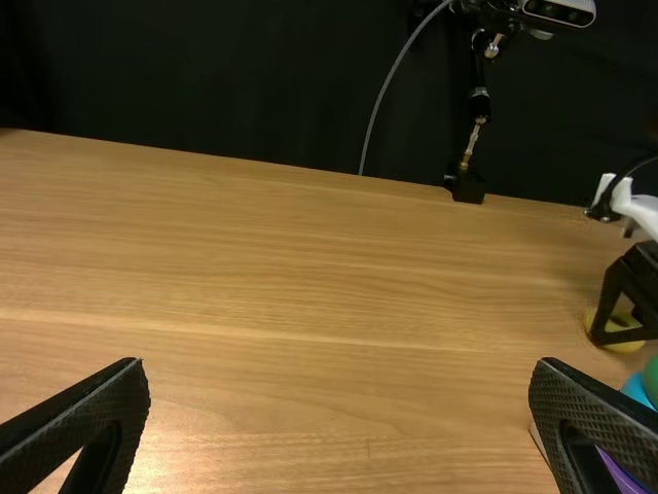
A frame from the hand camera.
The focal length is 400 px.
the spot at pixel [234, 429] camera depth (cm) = 24.0
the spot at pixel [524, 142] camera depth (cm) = 71.1
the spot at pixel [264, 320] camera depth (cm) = 32.3
